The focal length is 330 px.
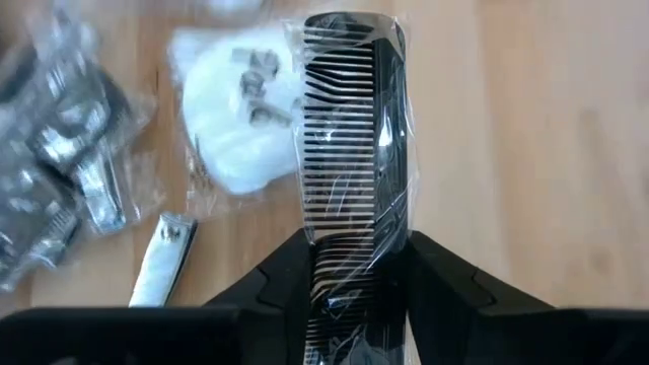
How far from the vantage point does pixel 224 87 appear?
14.3 cm

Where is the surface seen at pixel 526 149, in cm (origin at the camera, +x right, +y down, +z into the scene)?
(10.3, -1.8, 16.6)

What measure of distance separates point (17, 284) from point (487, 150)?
0.755ft

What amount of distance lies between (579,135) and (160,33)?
0.222m

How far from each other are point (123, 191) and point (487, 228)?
173 mm

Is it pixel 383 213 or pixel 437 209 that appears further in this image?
pixel 437 209

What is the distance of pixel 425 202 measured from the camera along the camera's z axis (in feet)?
0.528

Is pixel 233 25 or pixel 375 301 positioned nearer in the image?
pixel 375 301

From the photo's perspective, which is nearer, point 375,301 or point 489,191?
point 375,301

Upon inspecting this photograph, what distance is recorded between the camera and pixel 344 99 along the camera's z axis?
9.0 cm

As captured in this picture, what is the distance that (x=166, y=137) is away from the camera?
6.36 inches

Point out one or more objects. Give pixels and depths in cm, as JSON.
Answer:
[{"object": "nail clipper", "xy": [162, 266], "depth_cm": 14.1}, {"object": "comb", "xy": [350, 91], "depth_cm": 9.0}]

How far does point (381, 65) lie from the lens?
0.090m

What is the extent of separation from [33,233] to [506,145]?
22.2cm

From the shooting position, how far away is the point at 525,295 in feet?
0.209

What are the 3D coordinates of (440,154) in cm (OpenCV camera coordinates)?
(5.8, -1.5, 16.5)

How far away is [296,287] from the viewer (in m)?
0.069

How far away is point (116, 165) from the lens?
0.151m
